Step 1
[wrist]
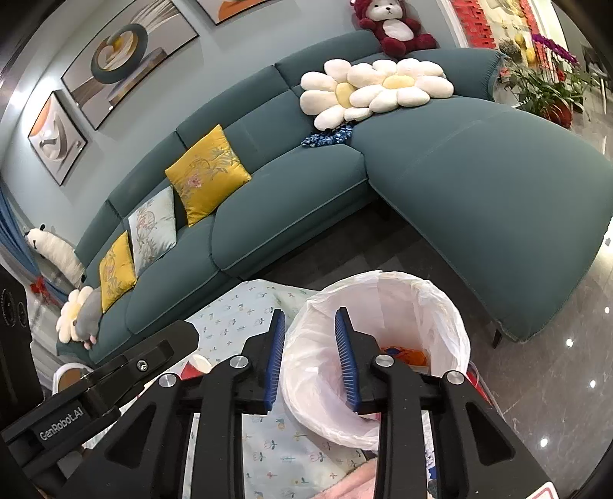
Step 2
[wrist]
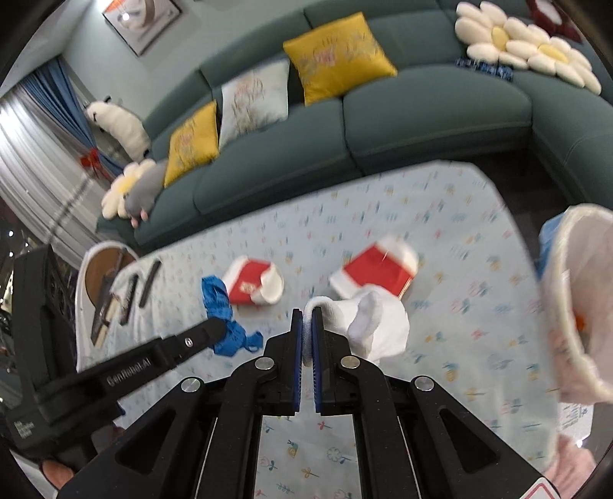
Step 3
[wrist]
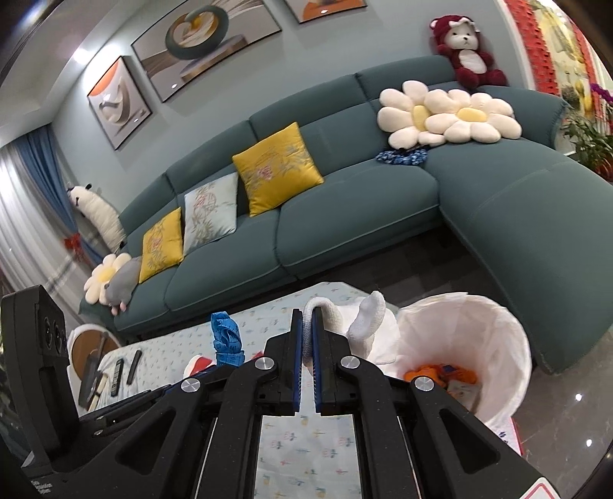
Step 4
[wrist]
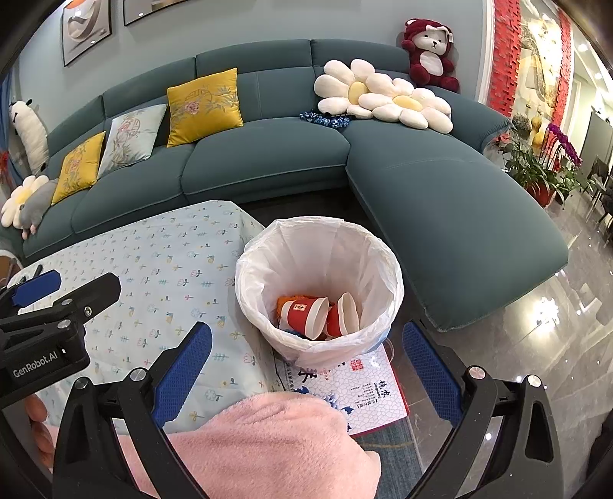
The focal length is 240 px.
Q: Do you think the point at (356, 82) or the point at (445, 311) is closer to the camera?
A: the point at (445, 311)
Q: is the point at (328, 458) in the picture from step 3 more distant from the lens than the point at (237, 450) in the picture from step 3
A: yes
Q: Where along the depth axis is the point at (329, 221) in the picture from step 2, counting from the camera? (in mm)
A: around 381 millimeters
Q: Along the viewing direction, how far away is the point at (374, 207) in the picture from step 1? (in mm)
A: around 1146 millimeters
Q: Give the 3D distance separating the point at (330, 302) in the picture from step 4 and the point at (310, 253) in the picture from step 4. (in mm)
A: around 146 millimeters
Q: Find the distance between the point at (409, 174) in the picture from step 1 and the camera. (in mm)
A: around 590 millimeters
